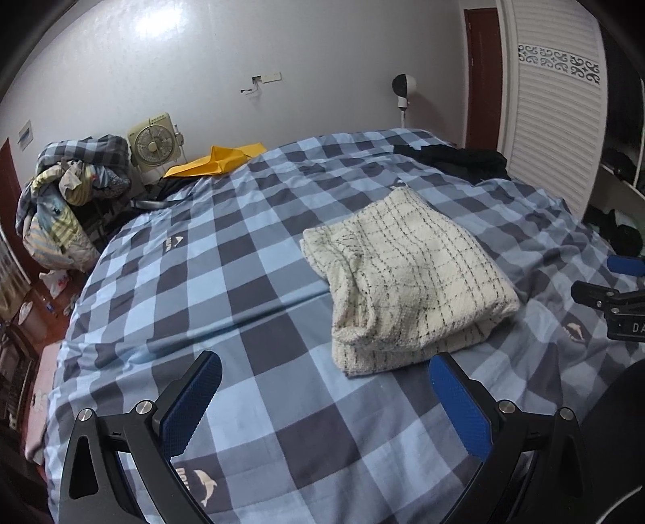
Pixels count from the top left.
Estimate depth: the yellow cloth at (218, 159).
80.8 centimeters
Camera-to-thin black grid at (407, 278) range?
29.4 centimeters
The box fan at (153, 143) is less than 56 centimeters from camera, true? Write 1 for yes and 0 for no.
0
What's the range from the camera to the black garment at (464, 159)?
69.3 centimeters
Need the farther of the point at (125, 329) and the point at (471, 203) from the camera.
the point at (471, 203)
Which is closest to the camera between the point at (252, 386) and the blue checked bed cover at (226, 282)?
the point at (252, 386)
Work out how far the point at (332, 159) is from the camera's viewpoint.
84.1 centimeters
